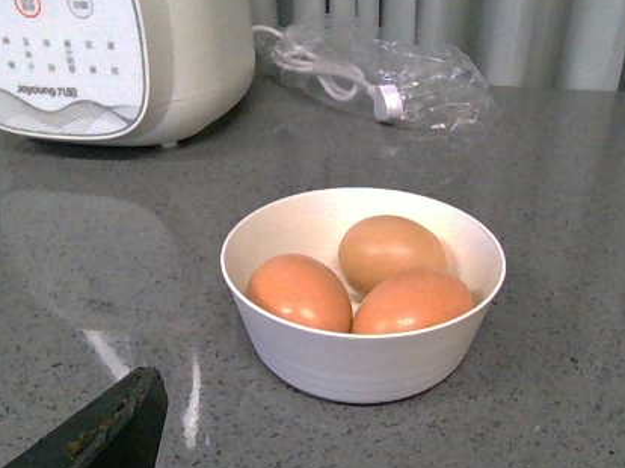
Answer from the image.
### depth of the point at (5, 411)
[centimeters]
24 centimeters

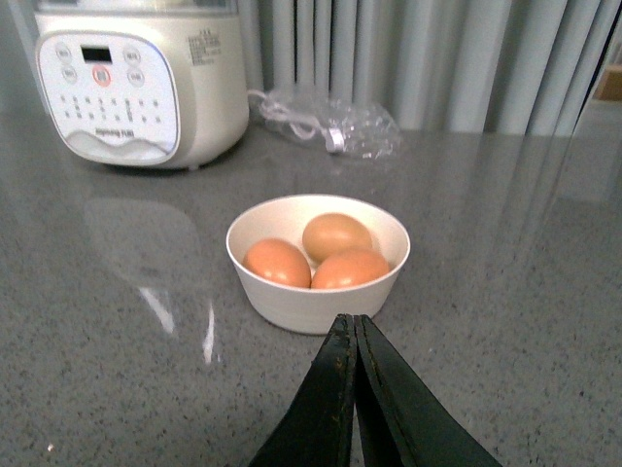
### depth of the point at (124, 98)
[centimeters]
39 centimeters

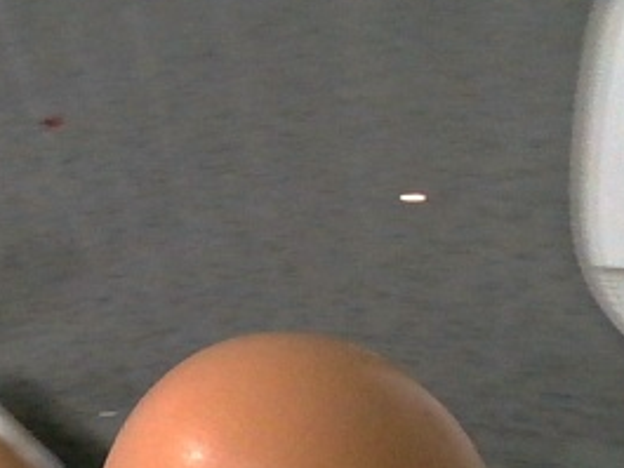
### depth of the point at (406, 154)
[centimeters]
41 centimeters

